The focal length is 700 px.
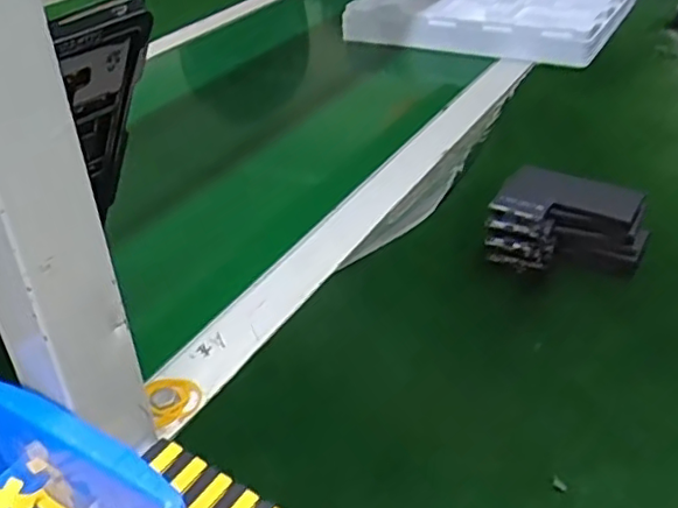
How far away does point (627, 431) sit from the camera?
0.372 m

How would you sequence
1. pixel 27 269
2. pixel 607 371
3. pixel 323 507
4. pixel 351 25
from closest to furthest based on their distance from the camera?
pixel 27 269 → pixel 323 507 → pixel 607 371 → pixel 351 25

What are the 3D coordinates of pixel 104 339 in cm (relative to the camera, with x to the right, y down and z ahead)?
(-10.7, 3.9, 32.2)

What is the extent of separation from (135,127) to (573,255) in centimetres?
84.1

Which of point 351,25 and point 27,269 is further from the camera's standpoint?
point 351,25

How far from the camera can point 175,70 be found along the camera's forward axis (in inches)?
57.12

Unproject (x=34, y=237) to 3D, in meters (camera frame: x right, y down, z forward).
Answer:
(-0.118, -0.007, 0.271)

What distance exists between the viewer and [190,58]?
4.696 ft

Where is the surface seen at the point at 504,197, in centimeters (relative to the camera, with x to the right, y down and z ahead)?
(11.3, -3.9, 47.7)

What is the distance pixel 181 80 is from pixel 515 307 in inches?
46.18

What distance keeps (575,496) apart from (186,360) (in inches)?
9.08

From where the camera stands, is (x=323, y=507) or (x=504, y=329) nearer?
(x=323, y=507)

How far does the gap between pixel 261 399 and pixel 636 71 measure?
1.786 feet

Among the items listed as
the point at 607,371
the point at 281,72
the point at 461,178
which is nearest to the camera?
the point at 607,371

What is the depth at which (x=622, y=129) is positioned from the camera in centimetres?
59.2

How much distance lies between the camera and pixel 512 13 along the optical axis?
869 mm

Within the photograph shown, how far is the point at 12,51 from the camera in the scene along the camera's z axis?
0.240 metres

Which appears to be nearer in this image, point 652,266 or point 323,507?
point 323,507

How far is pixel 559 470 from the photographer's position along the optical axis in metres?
0.354

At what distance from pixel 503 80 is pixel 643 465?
48.8 centimetres

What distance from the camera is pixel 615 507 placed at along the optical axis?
0.334 meters

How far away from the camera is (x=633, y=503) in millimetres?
333

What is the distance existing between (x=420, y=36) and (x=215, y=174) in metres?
0.447
